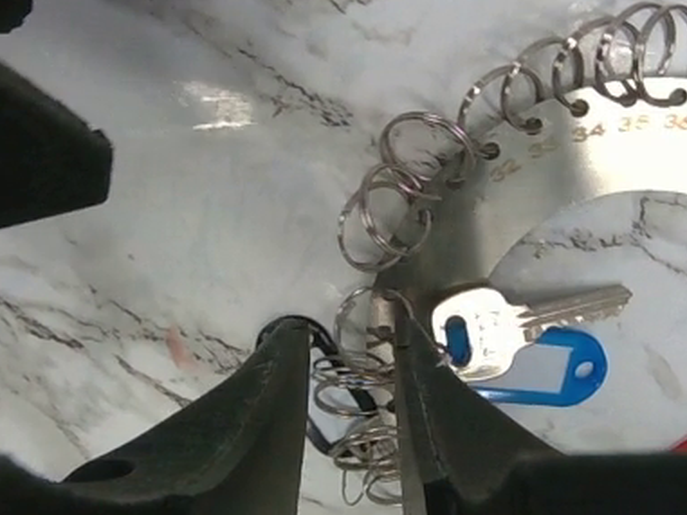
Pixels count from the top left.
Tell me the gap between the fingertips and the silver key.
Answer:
5.4 centimeters.
